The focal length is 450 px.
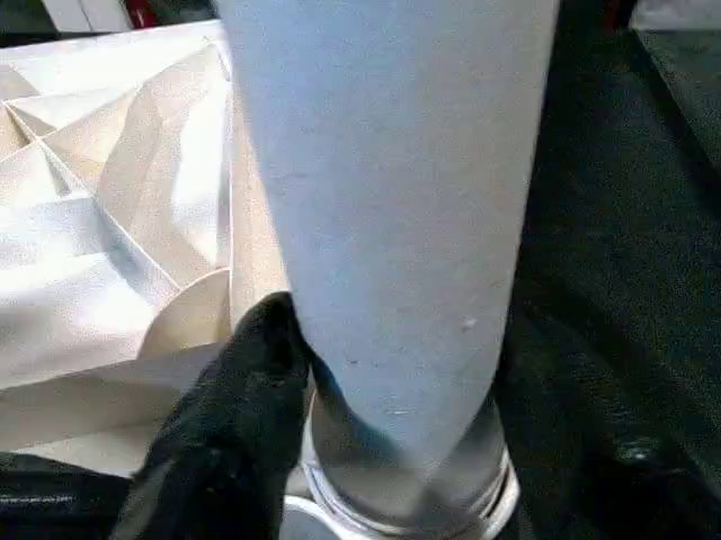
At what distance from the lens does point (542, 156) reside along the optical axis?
0.353 metres

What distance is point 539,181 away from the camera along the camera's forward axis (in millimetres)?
328

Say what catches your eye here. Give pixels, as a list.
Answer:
- leg (394, 203)
